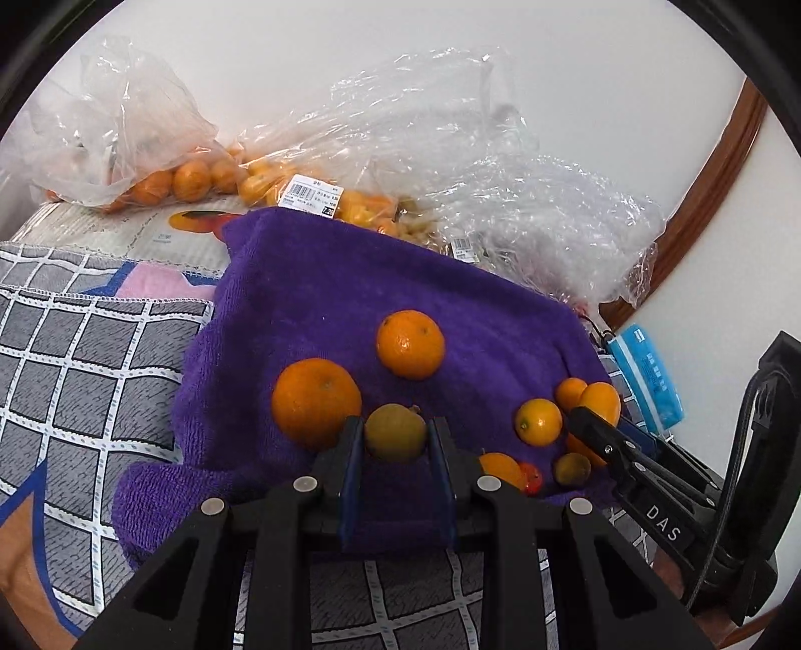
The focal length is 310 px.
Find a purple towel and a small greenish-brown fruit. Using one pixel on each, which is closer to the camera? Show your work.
Purple towel: at (320, 279), depth: about 20.2 cm
Small greenish-brown fruit: at (395, 434), depth: about 11.0 cm
Depths: 11.0 < 20.2
Closer: small greenish-brown fruit
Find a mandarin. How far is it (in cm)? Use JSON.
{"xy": [316, 401], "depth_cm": 11.9}
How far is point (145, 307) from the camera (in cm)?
13.5
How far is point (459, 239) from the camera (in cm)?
28.5
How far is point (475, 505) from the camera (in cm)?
7.3
